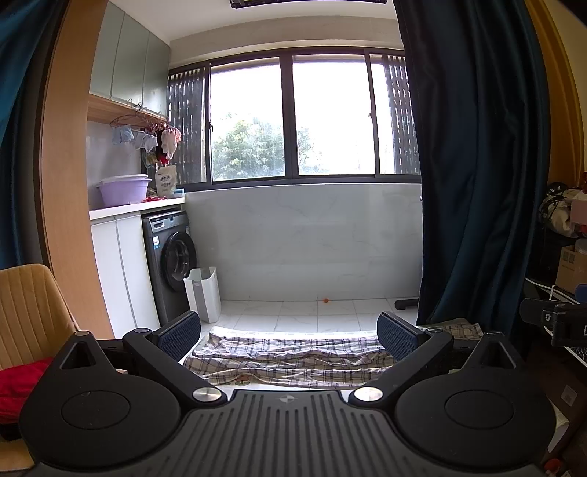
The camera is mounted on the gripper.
- How much further away from here is the point at (391, 175) than the point at (125, 269) in metres? Answer in a sentence.
- I'd say 0.5 metres.
- What distance separates the pants at pixel (289, 361) from the camera in metres? Answer in a sentence.
- I'd estimate 0.7 metres.
- distance from camera to the point at (256, 343) in metres? Tell me briefly.
- Depth: 0.8 metres.
- Find the depth of the point at (349, 72). In metres, please. Tell me briefly.
- Roughly 2.0 metres from the viewpoint.
- Can you estimate how far the point at (391, 175) is from the pants at pixel (289, 361) in metres? Tell me briefly.
- About 1.9 metres, straight-line.
